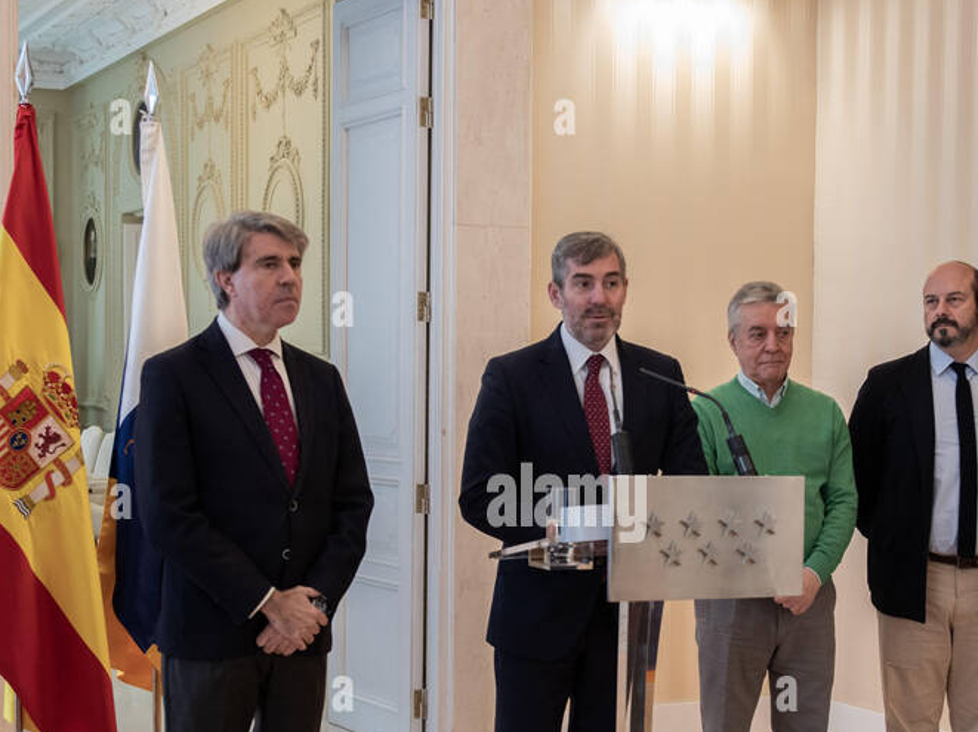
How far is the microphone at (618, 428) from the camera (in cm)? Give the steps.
Edge pixels: (616, 371), (620, 474)
True size parallel to the image plane ≈ 19.4 cm
Size in the image = √((620 - 616)² + (474 - 371)²) = 103 px
Focal length ≈ 1800 px
Distance = focal length × true size / size in the image = 1800 × 19.4 / 103 = 339.0 cm
